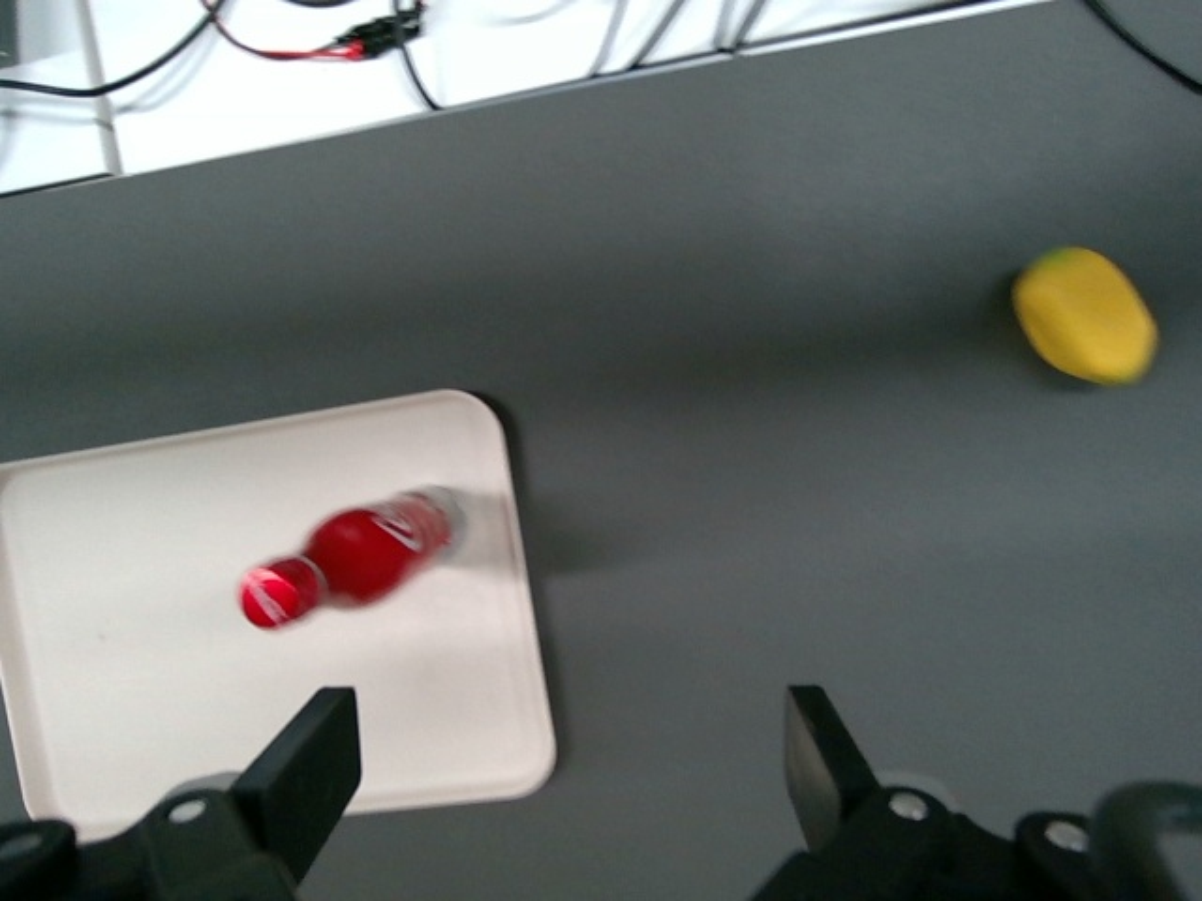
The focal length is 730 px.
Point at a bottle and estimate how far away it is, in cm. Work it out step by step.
Pixel: (365, 549)
Edges: (336, 513), (363, 603)
Apparent size = sqrt((363 - 336)**2 + (603 - 513)**2) = 94 px
Actual size ~ 4.6 cm
Distance = focal length * actual size / apparent size = 730 * 4.6 / 94 = 35.7 cm
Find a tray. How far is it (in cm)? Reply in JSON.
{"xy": [143, 689], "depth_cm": 50.0}
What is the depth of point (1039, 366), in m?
0.437
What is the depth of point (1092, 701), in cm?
44.4
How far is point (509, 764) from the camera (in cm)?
47.8
